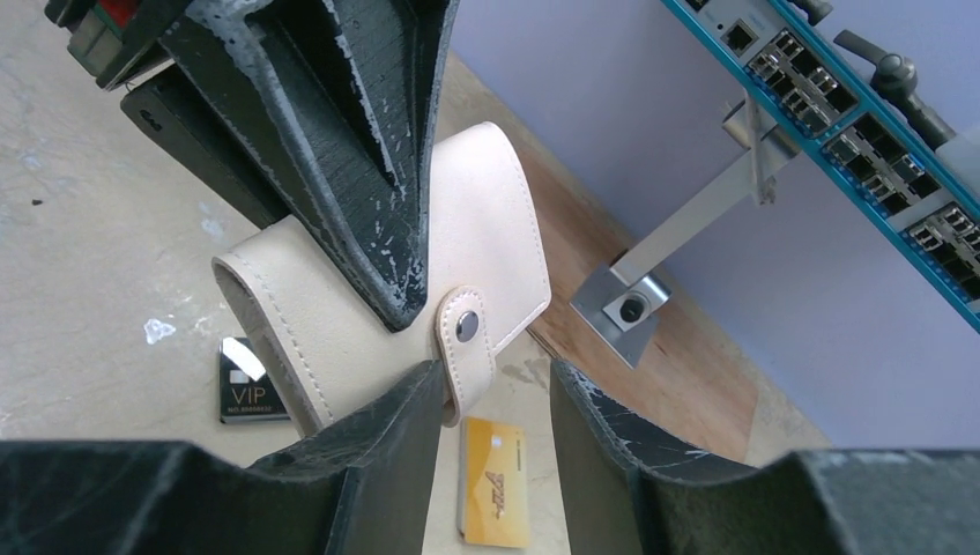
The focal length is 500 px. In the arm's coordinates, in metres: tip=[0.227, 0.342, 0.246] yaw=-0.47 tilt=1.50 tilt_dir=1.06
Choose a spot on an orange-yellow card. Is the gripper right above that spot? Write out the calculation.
Orange-yellow card: at (495, 525)
Going straight down, the gripper lands at: (476, 386)
Offset right in the image ~ 0.133 m
Offset up in the image ~ 0.019 m, after correcting for the viewing angle (in raw pixels, the point is below the landing spot)
Image right, in the arm's axes = (cos(yaw), sin(yaw)) = (cos(-0.47), sin(-0.47)) = (0.892, -0.453)
Image up, in the arm's axes = (-sin(yaw), cos(yaw)) = (0.453, 0.892)
Move = offset right * image right + offset up * image up = 0.133 * (0.892, -0.453) + 0.019 * (0.453, 0.892) = (0.127, -0.043) m
New position = tip + move = (0.227, 0.342) + (0.127, -0.043) = (0.354, 0.299) m
Length of the move = sqrt(0.127**2 + (-0.043)**2) = 0.134 m
Lined up (within 0.02 m)? 0.134 >= 0.02, so no
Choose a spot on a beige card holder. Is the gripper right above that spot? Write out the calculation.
Beige card holder: at (335, 359)
Going straight down, the gripper lands at: (476, 386)
Offset right in the image ~ -0.046 m
Offset up in the image ~ -0.012 m, after correcting for the viewing angle (in raw pixels, the point is above the landing spot)
Image right, in the arm's axes = (cos(yaw), sin(yaw)) = (cos(-0.47), sin(-0.47)) = (0.892, -0.453)
Image up, in the arm's axes = (-sin(yaw), cos(yaw)) = (0.453, 0.892)
Move = offset right * image right + offset up * image up = -0.046 * (0.892, -0.453) + (-0.012) * (0.453, 0.892) = (-0.046, 0.010) m
New position = tip + move = (0.227, 0.342) + (-0.046, 0.010) = (0.181, 0.352) m
Length of the move = sqrt((-0.046)**2 + 0.010**2) = 0.047 m
Lined up (within 0.02 m)? 0.047 >= 0.02, so no
